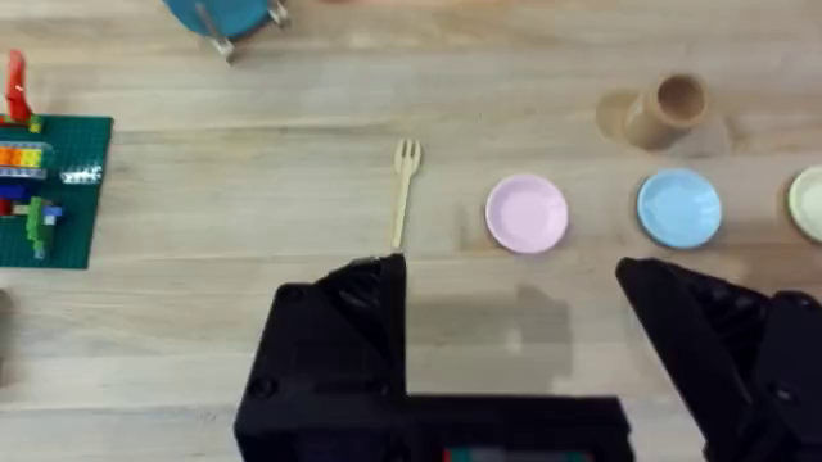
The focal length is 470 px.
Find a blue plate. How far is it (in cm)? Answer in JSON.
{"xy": [677, 200], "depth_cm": 46.0}
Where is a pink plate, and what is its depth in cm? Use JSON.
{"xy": [527, 205], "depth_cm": 45.9}
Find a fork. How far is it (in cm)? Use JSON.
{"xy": [409, 149], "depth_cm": 47.7}
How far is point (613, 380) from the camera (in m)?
0.430
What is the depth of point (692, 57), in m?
0.498
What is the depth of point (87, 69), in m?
0.500
